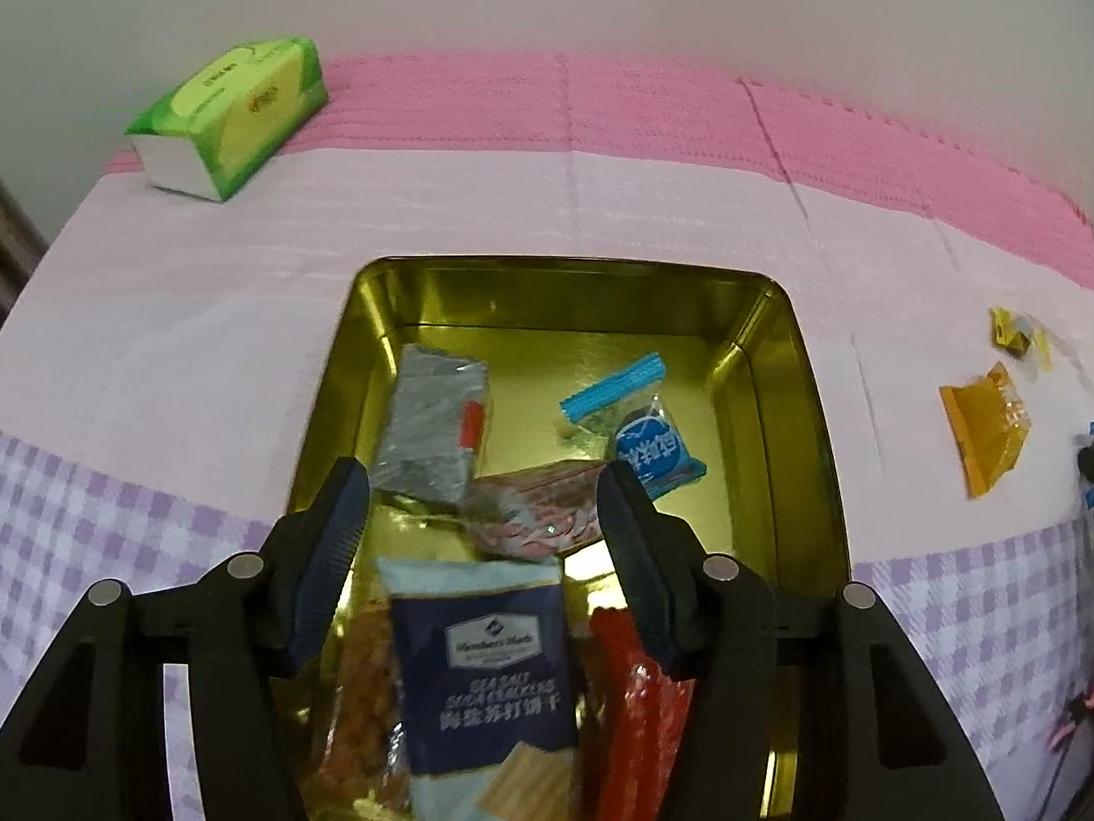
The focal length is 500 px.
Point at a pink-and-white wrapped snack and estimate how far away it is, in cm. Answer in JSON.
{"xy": [536, 512], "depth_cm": 14.0}
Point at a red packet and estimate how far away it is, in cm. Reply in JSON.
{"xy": [642, 699], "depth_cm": 11.2}
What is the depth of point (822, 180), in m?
0.29
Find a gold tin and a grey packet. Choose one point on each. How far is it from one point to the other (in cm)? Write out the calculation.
Gold tin: pixel (809, 406), depth ≈ 15.0 cm
Grey packet: pixel (430, 430), depth ≈ 17.6 cm
Difference in the image plane ≈ 13.6 cm
Depth difference = 17.6 − 15.0 = 2.6 cm
Distance = √(difference in the image plane² + depth difference²) = √(13.6² + 2.6²) = 13.8 cm
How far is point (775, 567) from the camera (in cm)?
15.8
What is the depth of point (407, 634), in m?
0.13
